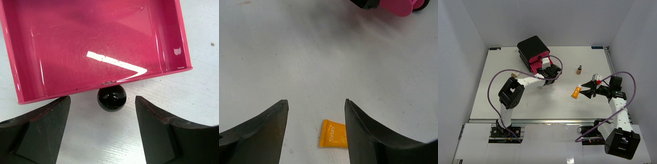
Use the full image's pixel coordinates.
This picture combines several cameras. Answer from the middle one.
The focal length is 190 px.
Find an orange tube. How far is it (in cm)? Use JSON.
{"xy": [332, 135], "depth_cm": 29.7}
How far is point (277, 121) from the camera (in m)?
0.122
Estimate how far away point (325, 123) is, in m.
0.312
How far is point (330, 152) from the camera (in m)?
0.298
